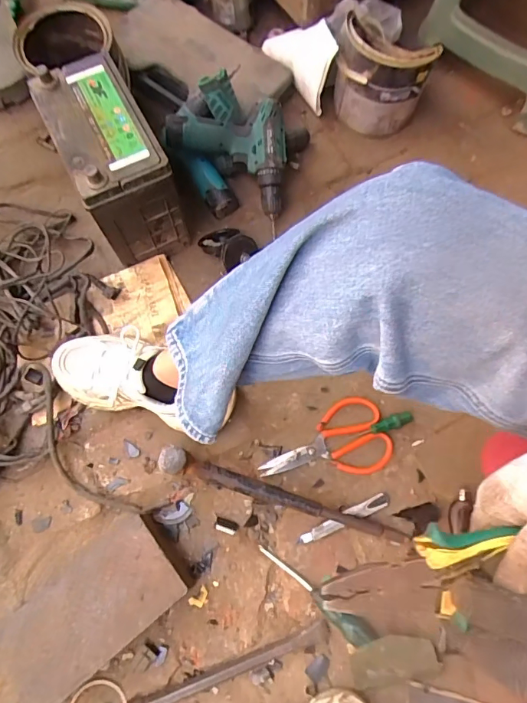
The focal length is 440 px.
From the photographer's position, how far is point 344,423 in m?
0.662

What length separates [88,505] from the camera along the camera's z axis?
0.624m

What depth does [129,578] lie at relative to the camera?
552 millimetres

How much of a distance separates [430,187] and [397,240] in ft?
0.133

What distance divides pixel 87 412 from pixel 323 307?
0.469 m

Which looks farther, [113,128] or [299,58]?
[299,58]

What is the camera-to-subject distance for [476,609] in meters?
0.274

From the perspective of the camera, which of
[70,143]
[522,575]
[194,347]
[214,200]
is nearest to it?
[522,575]

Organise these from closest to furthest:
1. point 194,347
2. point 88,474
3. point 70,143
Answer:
point 194,347
point 70,143
point 88,474

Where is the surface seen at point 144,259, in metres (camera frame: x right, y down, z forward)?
(-0.185, -0.142, 0.688)

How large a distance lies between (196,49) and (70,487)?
0.712 m

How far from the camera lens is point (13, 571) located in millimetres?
603

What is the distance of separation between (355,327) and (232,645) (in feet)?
1.649

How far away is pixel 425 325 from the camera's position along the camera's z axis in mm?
292

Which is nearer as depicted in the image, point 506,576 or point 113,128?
point 506,576

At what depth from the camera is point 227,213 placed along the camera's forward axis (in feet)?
2.374

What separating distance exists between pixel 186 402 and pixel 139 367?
12.7cm

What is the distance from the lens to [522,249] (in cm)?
28.3

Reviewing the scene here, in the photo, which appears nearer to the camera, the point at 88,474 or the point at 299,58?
the point at 88,474

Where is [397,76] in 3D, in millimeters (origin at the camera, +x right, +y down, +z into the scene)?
(208, -427, 685)

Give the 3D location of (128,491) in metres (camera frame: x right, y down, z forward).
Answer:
(-0.193, 0.199, 0.630)

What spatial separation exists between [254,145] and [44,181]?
36.6 cm

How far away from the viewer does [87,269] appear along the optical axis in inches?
28.10
